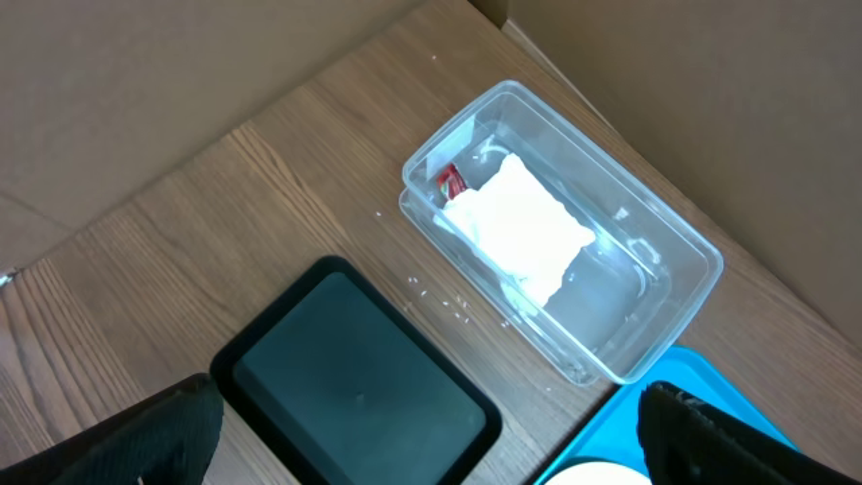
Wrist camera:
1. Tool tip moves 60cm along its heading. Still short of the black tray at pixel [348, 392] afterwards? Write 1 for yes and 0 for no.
0
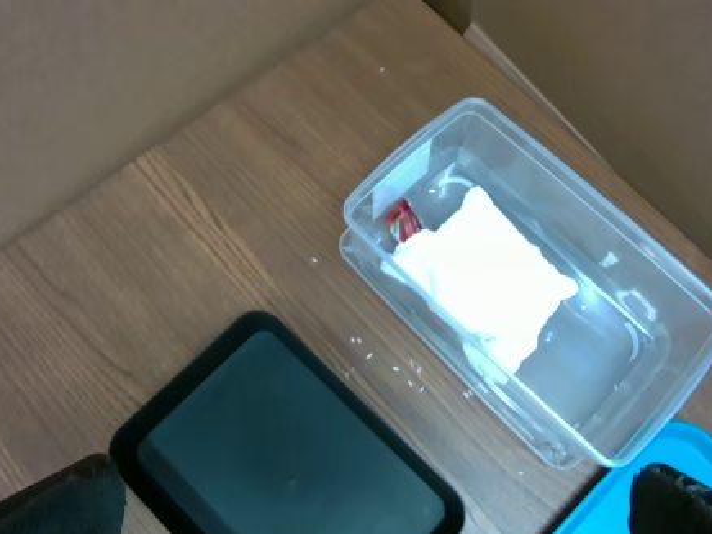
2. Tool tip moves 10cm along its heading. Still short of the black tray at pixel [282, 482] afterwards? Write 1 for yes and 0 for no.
1
